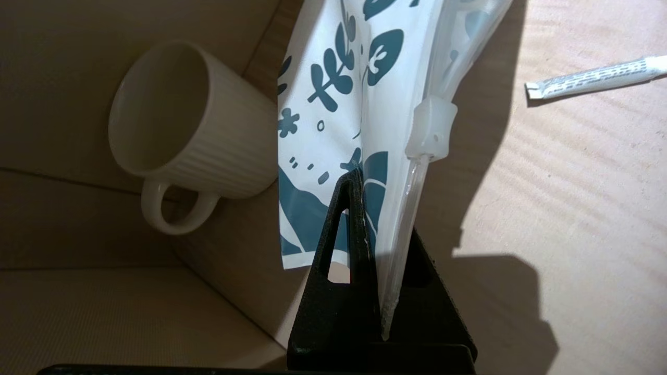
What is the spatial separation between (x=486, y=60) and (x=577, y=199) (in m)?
0.107

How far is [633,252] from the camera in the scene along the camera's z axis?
18.2 centimetres

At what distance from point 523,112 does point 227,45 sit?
0.767ft

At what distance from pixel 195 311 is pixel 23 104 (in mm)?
163

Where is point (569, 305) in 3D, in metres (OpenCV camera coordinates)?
(0.133, 0.065, 0.189)

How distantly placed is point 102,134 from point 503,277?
26.4cm

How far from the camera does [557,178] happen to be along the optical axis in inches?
7.94

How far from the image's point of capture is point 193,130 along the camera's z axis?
0.222m

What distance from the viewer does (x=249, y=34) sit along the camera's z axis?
0.301 m

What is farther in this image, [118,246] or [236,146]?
[118,246]

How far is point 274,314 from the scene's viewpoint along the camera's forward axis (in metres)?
0.261

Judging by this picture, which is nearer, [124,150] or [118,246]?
[124,150]

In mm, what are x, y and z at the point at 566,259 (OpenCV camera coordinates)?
(134, 39, 193)

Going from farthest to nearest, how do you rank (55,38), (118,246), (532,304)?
1. (118,246)
2. (532,304)
3. (55,38)

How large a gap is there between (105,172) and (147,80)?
67mm

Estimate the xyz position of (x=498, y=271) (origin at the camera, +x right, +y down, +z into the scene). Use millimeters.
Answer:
(101, 49, 206)

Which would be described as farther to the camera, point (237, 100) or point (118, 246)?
point (118, 246)

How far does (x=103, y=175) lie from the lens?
22.3 centimetres

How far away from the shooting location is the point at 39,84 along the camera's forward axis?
17.4cm

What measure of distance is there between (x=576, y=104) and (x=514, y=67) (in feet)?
0.147

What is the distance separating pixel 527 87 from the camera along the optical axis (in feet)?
0.705

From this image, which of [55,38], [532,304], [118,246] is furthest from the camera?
[118,246]

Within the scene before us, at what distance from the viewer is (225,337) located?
0.233m
